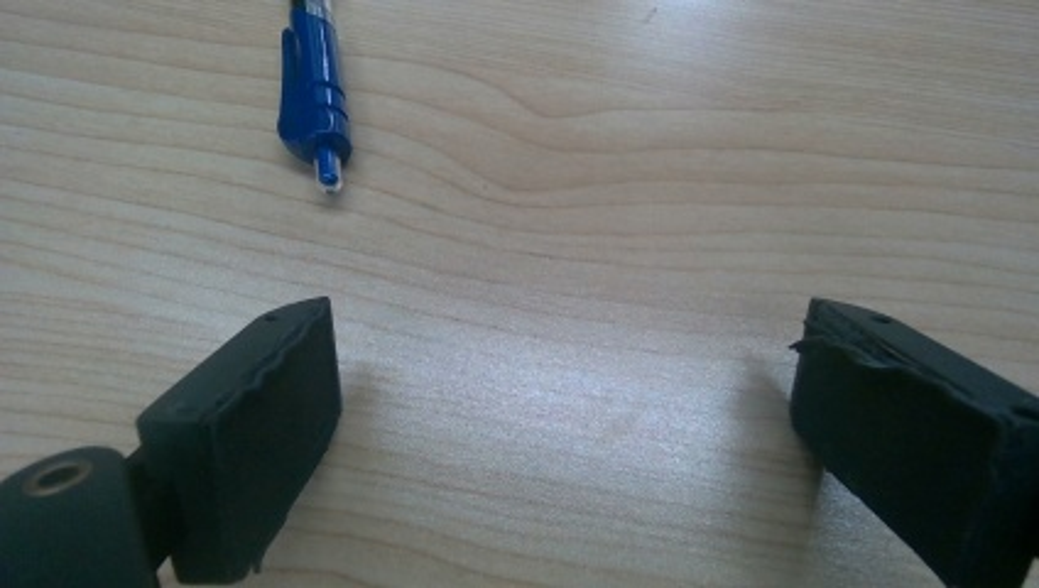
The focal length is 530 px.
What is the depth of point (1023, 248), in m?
0.119
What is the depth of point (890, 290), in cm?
11.4
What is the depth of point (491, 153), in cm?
13.1
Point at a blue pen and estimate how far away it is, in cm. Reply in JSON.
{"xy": [312, 118], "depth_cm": 12.3}
